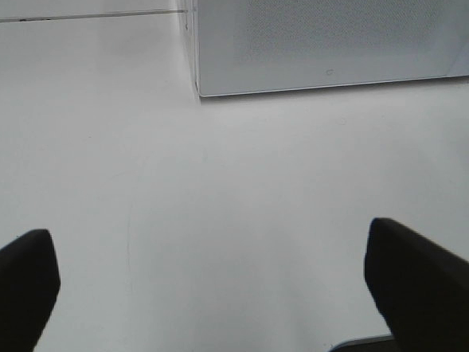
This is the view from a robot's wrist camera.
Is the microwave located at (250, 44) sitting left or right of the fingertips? Should be right.
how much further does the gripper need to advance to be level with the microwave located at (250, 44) 39.2 centimeters along the approach axis.
